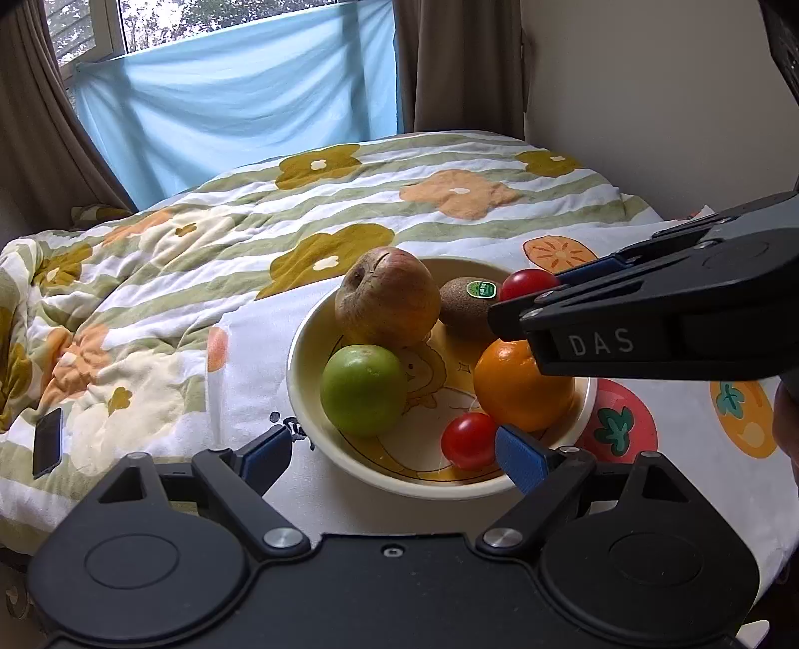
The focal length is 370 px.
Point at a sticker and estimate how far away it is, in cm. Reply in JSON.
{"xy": [478, 289], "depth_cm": 25.0}
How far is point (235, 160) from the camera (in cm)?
126.7
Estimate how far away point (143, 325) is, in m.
0.62
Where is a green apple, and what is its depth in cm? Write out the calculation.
Pixel: (364, 382)
Endpoints: (363, 345), (363, 436)
Span in the image = 436 - 345 = 91 px
Real span ≈ 5.1 cm
Distance = focal length × real span / span in the image = 370 × 5.1 / 91 = 20.7 cm
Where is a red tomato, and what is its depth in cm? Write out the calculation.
Pixel: (470, 436)
Endpoints: (466, 469), (471, 413)
Span in the image = √((471 - 466)² + (469 - 413)²) = 56 px
Real span ≈ 3.1 cm
Distance = focal length × real span / span in the image = 370 × 3.1 / 56 = 20.5 cm
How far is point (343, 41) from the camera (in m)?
1.08
